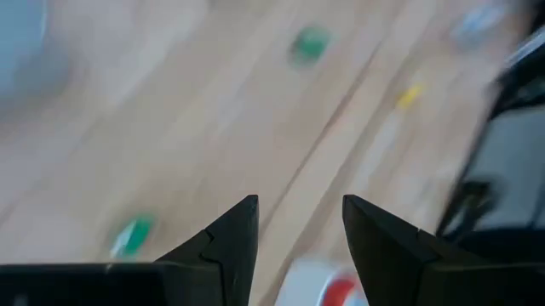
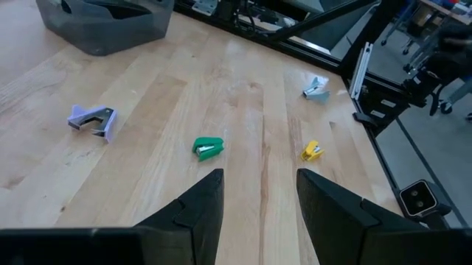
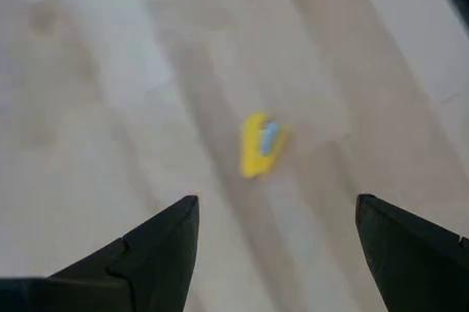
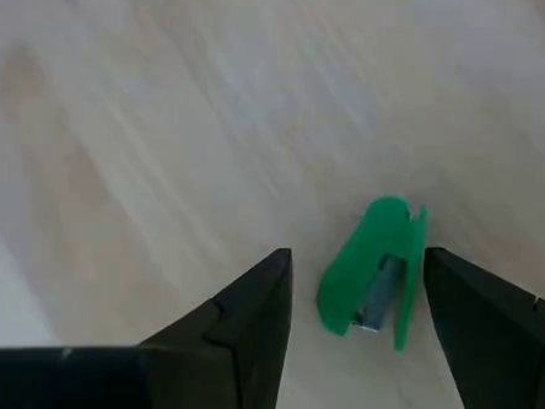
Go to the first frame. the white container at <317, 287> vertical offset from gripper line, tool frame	Down: 0.19 m.
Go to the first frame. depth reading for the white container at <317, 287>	0.32 m.
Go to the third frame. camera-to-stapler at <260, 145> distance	0.20 m.
